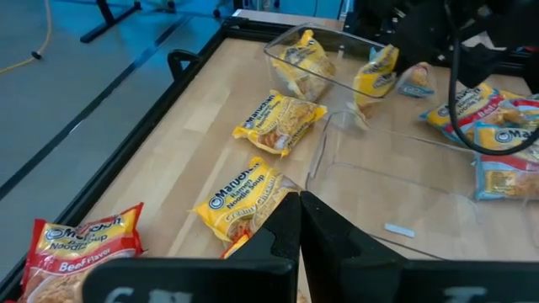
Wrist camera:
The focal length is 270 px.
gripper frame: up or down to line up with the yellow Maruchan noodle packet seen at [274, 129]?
Down
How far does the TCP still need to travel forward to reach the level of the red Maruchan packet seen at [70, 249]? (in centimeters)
16.5 centimeters
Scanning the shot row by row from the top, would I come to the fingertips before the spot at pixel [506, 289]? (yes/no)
Yes
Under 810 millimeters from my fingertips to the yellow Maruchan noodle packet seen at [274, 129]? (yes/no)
Yes
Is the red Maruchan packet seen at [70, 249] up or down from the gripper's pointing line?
Down
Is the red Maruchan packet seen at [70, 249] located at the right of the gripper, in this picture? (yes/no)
No
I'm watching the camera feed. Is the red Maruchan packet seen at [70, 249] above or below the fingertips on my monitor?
Below
